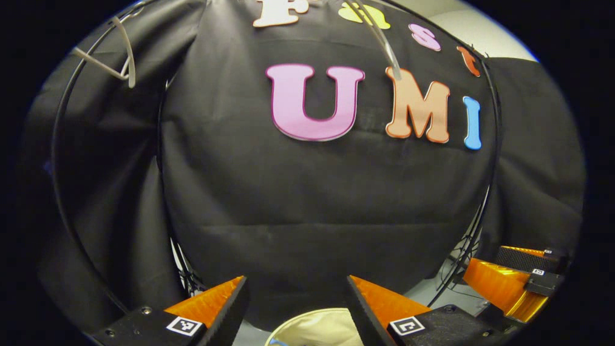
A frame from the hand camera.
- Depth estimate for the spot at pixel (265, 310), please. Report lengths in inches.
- Approx. 24.2 in.
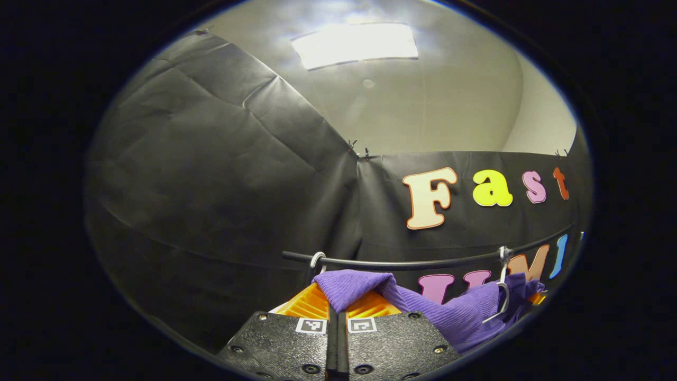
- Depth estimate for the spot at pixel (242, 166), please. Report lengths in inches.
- Approx. 12.9 in.
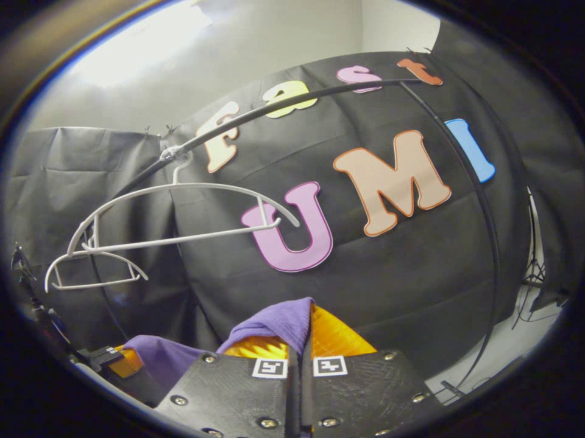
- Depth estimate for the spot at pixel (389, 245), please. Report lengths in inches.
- Approx. 22.1 in.
